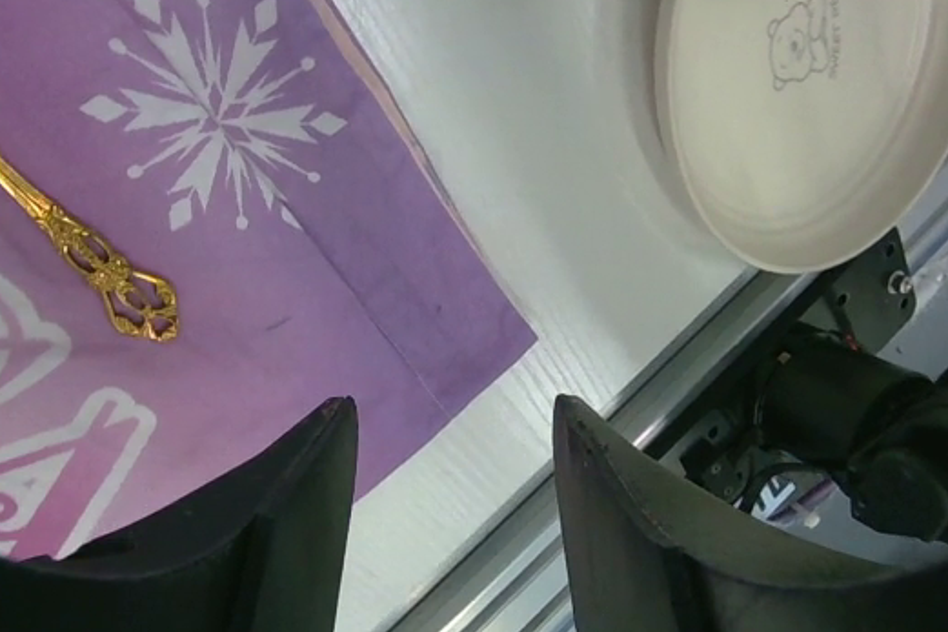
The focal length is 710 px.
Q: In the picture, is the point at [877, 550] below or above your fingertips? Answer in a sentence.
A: In the picture, the point at [877, 550] is below the fingertips.
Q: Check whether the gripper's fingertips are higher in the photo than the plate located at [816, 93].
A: No.
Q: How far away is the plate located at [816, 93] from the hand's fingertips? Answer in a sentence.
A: It's 271 millimetres.
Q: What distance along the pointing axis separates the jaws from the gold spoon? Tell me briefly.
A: Approximately 63 millimetres.
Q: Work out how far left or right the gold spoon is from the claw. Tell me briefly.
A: 97 millimetres to the left, roughly.
